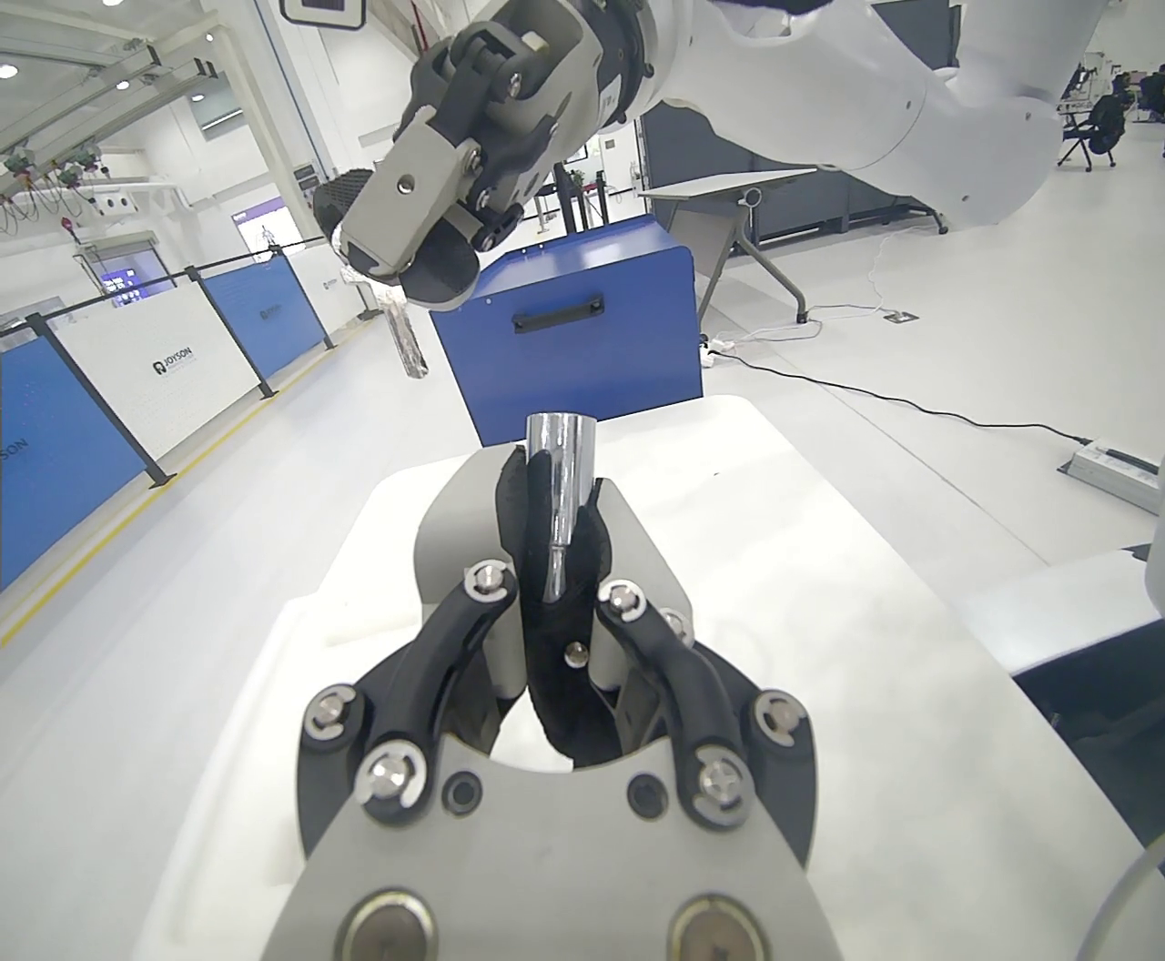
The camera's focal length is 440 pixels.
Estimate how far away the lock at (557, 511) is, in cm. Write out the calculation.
True size ~ 5.1 cm
Endpoints: (555, 601), (561, 412)
Apparent size = sqrt((561 - 555)**2 + (601 - 412)**2) = 189 px
Depth = focal length * true size / apparent size = 440 * 5.1 / 189 = 11.9 cm
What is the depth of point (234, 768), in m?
0.310
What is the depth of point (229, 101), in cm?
430.7
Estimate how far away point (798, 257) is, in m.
3.339
